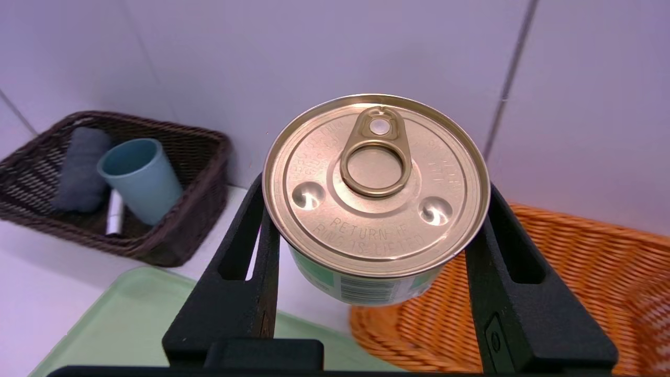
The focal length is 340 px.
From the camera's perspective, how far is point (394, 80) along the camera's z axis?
329 millimetres

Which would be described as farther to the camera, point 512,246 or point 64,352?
point 64,352

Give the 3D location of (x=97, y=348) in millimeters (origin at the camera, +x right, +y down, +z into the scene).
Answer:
(-266, 175, 373)

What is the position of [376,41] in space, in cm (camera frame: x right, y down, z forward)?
(3.5, -13.7, 31.1)

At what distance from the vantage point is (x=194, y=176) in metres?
0.531

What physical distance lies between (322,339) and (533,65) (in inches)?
12.92

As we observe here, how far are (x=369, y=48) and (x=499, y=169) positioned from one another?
0.592 feet

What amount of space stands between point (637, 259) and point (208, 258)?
0.487m

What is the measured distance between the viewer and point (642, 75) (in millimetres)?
255

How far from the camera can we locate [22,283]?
1.450 feet

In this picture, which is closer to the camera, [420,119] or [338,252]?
[338,252]

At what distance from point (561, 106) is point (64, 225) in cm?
51.7

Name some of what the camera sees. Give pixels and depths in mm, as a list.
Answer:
- teal cup (138, 177): 410 mm
- food can (376, 188): 97 mm
- grey cloth roll (81, 168): 480 mm
- green tray (120, 320): 395 mm

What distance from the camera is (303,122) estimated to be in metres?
0.115

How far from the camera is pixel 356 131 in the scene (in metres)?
0.107

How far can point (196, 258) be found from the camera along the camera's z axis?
1.484 feet

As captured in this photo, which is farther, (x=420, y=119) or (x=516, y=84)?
(x=516, y=84)

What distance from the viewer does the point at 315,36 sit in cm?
32.9
